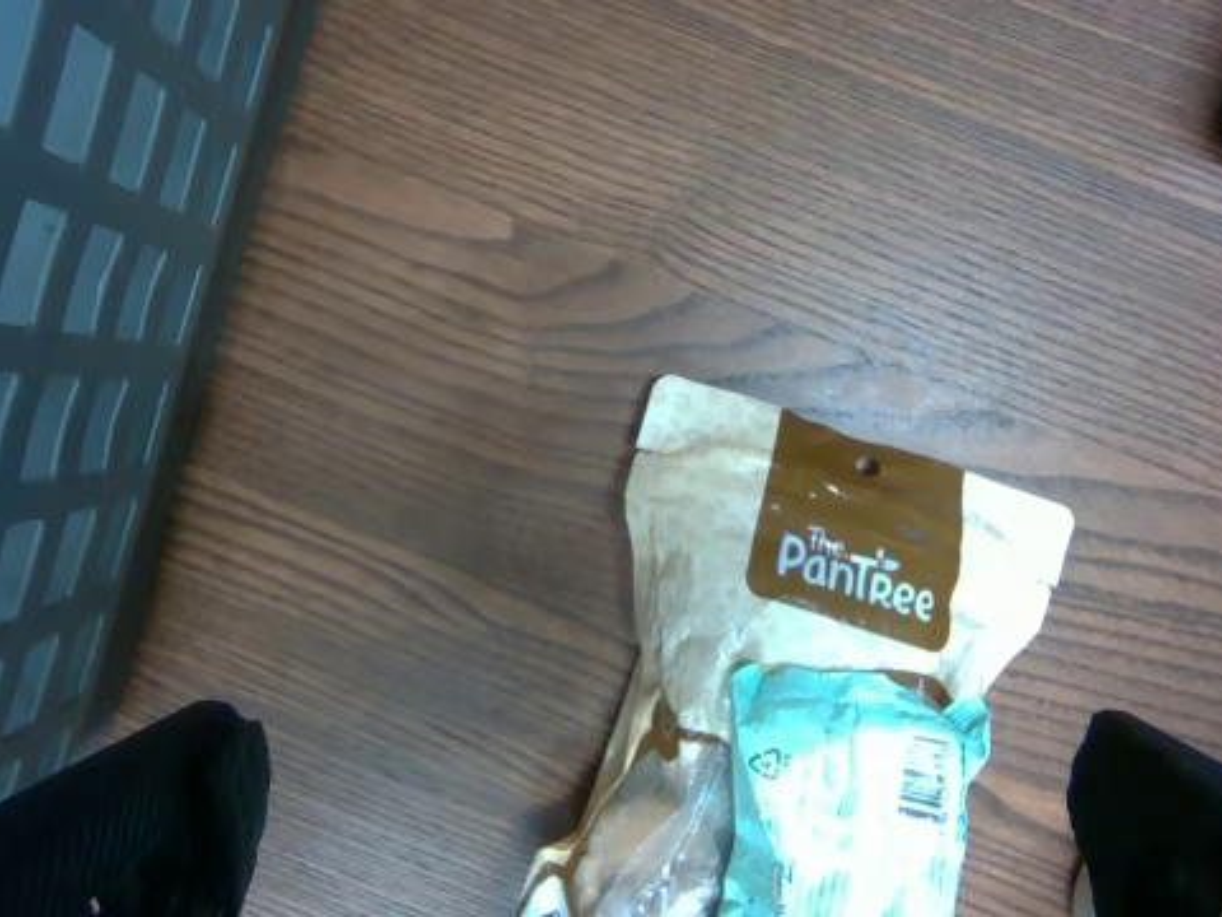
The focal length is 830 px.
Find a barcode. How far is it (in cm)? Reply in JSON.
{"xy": [930, 755], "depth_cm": 23.8}
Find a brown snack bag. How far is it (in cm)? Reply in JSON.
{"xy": [833, 556], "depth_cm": 25.8}
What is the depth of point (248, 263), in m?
0.288
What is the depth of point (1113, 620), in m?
0.290
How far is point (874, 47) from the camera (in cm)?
28.4
